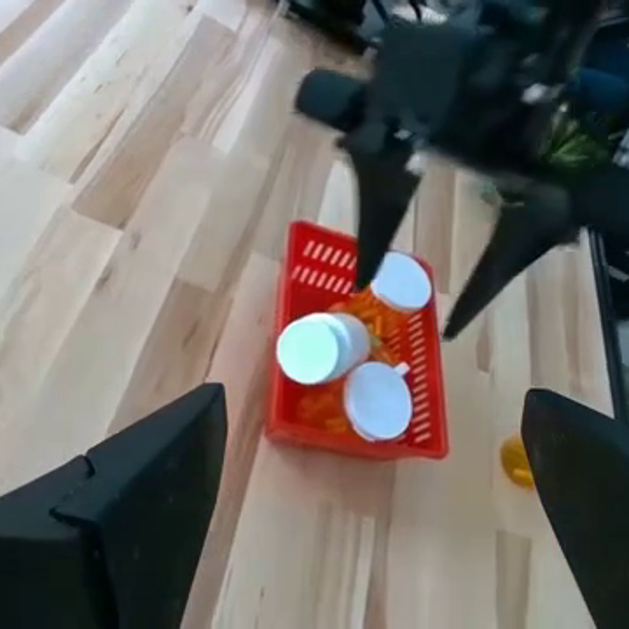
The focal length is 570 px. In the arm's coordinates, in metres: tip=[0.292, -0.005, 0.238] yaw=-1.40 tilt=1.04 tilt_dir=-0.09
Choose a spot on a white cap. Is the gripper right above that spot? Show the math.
White cap: pixel (400, 287)
Spot straight below the gripper: (161, 616)
Error right in the picture: about 0.111 m
Error up in the picture: about 0.194 m
Picture right, in the arm's axes = (cos(yaw), sin(yaw)) = (cos(-1.40), sin(-1.40)) = (0.170, -0.985)
Picture up, in the arm's axes = (-sin(yaw), cos(yaw)) = (0.985, 0.170)
Move = error right * picture right + error up * picture up = 0.111 * (0.170, -0.985) + 0.194 * (0.985, 0.170) = (0.210, -0.076) m
Target = tip + move = (0.292, -0.005) + (0.210, -0.076) = (0.502, -0.081) m
Length of the move = sqrt(0.210^2 + (-0.076)^2) = 0.223 m
Lined up (within 0.02 m)? 0.223 >= 0.02, so no
